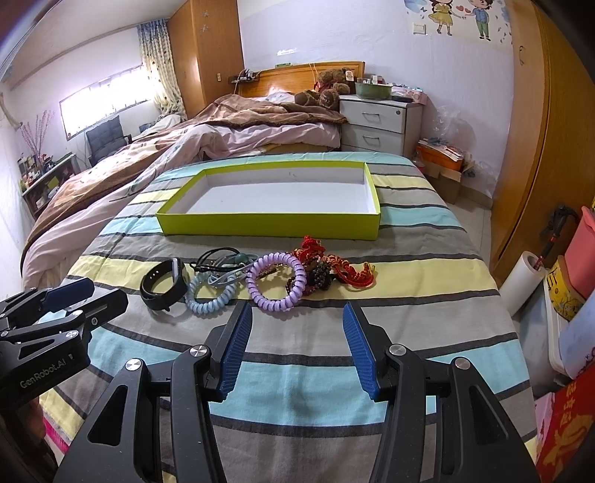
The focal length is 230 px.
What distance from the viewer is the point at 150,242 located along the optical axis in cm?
27.2

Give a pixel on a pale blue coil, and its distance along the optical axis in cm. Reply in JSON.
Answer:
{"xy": [210, 295], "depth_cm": 20.3}

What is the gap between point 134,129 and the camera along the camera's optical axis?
1995mm

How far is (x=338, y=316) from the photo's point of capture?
176mm

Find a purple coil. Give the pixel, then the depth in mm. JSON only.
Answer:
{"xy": [277, 284], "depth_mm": 207}

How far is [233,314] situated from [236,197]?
264 mm

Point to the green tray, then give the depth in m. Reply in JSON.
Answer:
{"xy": [268, 225], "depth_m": 0.246}

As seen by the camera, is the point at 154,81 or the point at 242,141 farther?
the point at 154,81

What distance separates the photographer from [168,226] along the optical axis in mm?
272

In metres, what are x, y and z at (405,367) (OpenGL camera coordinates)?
(0.038, -0.041, -0.065)

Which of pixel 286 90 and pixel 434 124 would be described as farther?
pixel 286 90

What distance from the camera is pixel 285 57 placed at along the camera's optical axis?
1602 mm

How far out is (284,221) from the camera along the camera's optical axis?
23.9cm

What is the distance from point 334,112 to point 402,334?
133.1cm

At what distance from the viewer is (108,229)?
316mm

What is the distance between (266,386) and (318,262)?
0.109 metres

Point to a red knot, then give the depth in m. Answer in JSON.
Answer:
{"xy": [346, 269], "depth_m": 0.202}

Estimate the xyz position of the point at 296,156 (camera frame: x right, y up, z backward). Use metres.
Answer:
(0.001, 0.191, -0.446)

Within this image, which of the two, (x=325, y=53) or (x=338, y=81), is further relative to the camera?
(x=325, y=53)

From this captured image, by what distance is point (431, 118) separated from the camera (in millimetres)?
1117

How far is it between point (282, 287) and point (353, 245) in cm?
8.8
